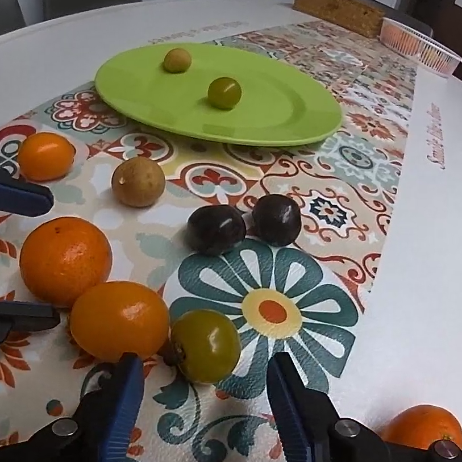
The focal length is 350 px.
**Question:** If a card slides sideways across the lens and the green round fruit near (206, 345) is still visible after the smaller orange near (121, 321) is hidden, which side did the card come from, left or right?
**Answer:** left

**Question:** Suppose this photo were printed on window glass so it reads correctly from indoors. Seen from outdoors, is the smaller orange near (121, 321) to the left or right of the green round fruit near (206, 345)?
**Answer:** right

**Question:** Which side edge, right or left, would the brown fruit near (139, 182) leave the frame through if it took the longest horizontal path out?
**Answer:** right

